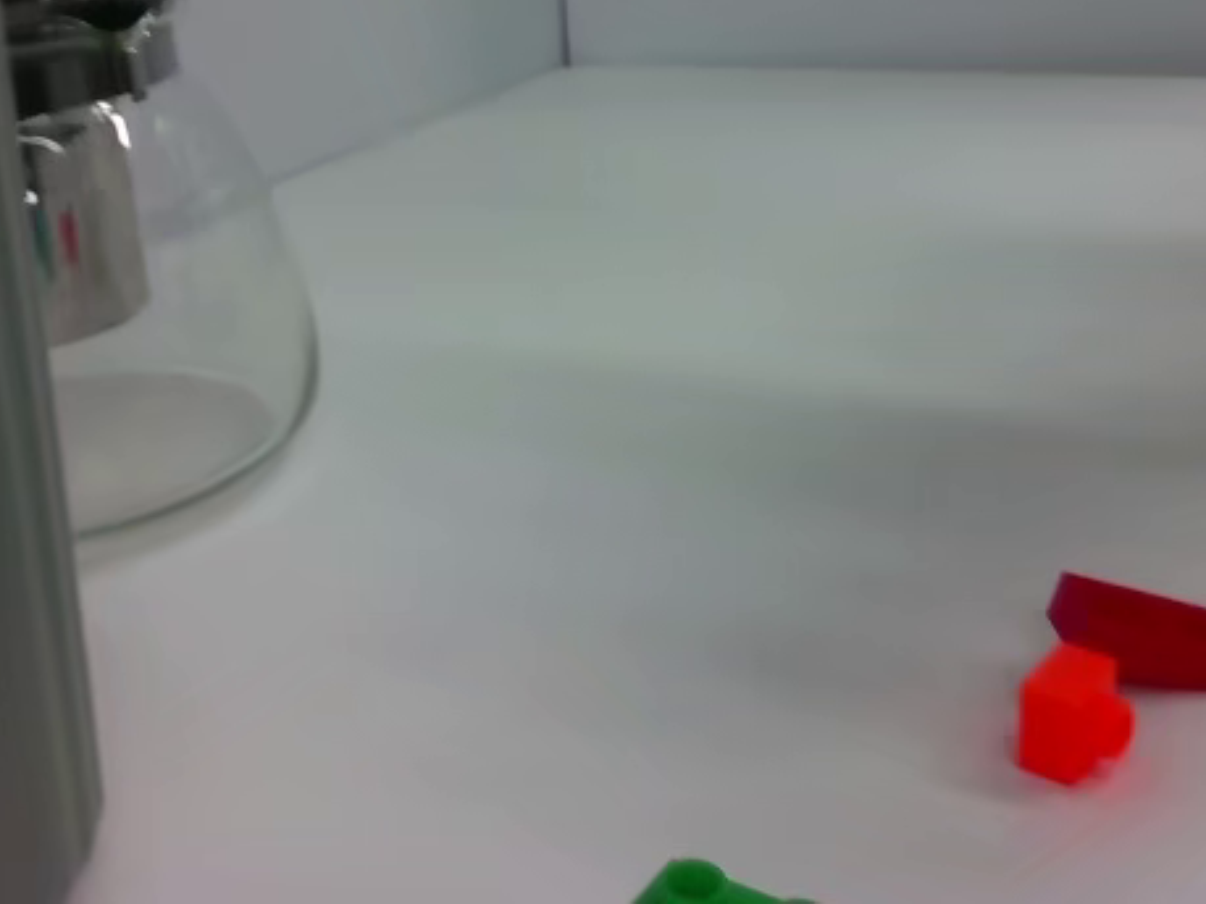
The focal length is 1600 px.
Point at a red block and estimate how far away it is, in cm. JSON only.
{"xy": [1073, 718], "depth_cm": 24.9}
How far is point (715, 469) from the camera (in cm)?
37.1
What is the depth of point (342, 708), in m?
0.290
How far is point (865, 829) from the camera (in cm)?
24.7
